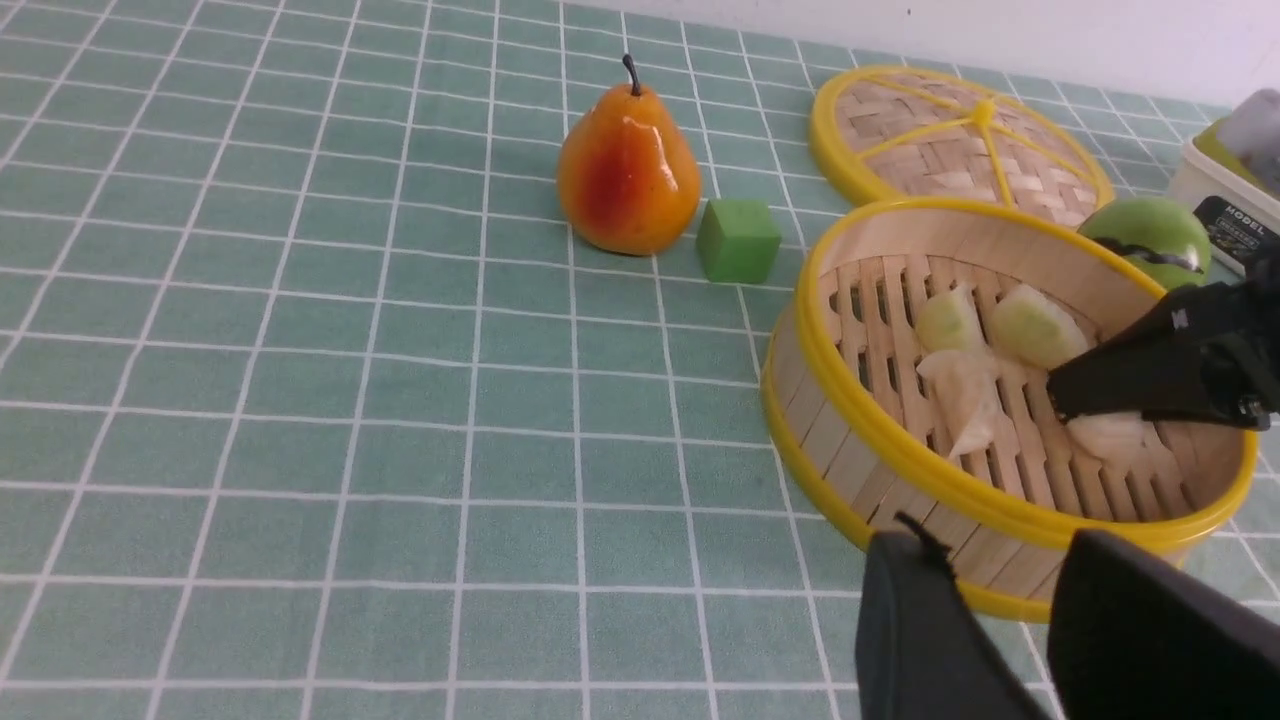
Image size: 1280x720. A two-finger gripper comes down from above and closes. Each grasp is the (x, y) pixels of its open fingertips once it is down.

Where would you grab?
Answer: [[909, 359], [991, 371]]

